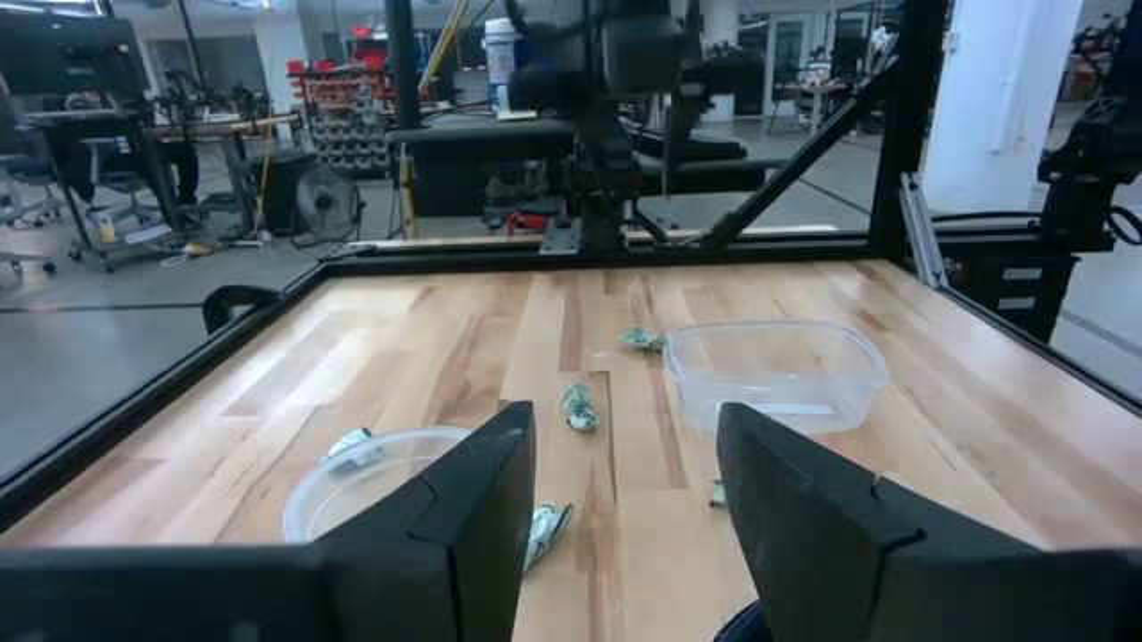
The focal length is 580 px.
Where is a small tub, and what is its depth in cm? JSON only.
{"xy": [803, 368], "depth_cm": 46.6}
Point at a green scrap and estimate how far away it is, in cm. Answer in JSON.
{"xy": [577, 398], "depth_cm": 42.5}
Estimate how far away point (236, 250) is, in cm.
321.9
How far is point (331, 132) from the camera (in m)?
3.483
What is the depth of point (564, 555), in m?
0.306
